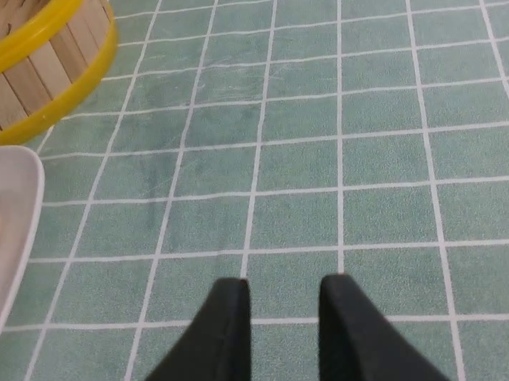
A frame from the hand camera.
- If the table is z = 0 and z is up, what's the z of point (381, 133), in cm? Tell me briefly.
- Its height is 0 cm.
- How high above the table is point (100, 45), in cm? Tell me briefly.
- It's 2 cm up.
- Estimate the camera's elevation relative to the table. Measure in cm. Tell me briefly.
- The camera is at 26 cm.
